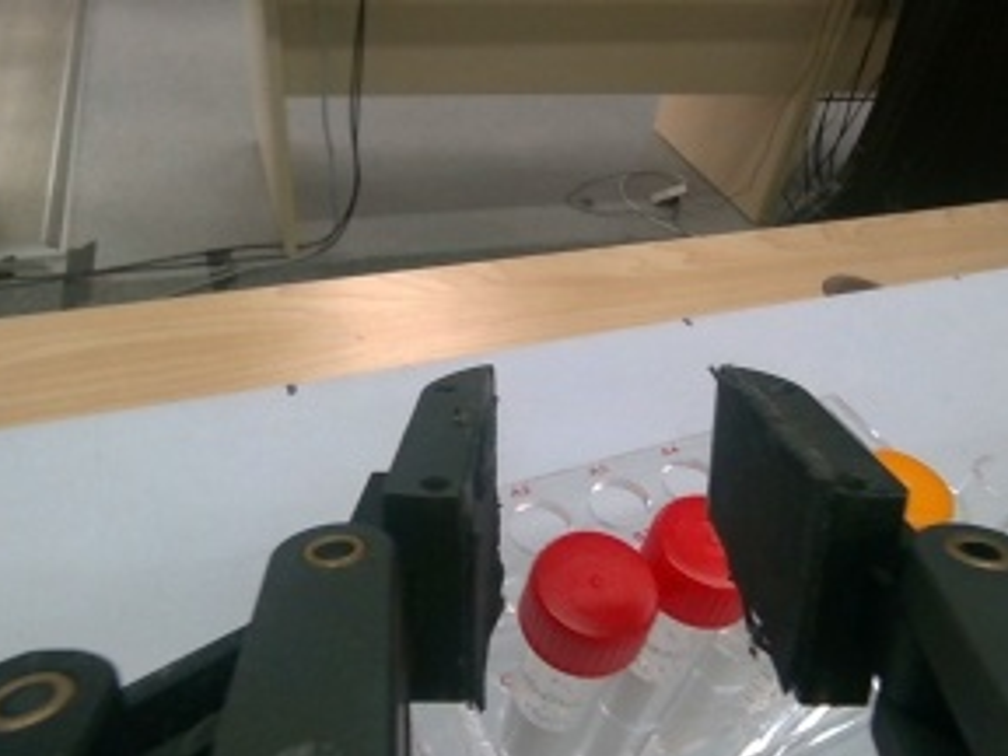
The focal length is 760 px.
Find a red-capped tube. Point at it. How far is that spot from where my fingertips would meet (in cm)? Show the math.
Where the fingertips would meet: pixel (592, 470), depth ≈ 11.4 cm
Red-capped tube: pixel (589, 607), depth ≈ 11.4 cm
Ahead = object depth − fingertip depth = 11.4 − 11.4 = 0.0 cm
Right of the fingertips ≈ 0.0 cm
Down from the fingertips ≈ 2.1 cm
Straight-line distance = √(ahead² + right² + down²) = √(0.0² + 0.0² + 2.1²) = 2.1 cm
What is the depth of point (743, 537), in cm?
9.7
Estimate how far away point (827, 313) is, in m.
0.418
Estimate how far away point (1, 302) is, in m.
1.376
